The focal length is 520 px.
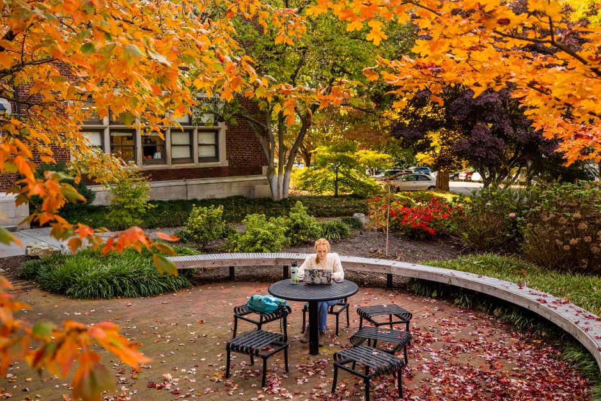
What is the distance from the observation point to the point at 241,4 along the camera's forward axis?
567cm

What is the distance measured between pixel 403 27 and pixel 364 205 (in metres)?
6.56

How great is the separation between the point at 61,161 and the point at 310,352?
12231mm

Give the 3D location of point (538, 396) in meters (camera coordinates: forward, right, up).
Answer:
(4.98, 2.27, -1.87)

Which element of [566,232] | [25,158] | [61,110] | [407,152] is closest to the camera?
[25,158]

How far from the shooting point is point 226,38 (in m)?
6.25

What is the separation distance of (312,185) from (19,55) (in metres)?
20.0

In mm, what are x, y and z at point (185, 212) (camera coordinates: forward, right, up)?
(16344, -3638, -365)

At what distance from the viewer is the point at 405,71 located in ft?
15.1

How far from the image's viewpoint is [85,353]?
5.66 feet

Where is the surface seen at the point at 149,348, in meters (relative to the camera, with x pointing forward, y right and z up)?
(6.23, -1.84, -1.79)

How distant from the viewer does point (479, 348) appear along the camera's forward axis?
6.28 m

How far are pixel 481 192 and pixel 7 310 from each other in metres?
11.0

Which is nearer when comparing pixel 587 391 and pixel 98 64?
pixel 98 64

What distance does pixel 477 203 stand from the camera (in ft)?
37.3

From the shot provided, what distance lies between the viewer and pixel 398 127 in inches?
709

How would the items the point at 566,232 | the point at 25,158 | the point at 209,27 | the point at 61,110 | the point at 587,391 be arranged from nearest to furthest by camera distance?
the point at 25,158 → the point at 587,391 → the point at 209,27 → the point at 61,110 → the point at 566,232

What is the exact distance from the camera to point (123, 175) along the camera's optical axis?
7591 mm

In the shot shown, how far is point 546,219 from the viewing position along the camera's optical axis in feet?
30.3

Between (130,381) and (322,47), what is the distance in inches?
555

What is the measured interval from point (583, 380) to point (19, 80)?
22.0 ft

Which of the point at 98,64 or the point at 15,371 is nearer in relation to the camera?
the point at 98,64
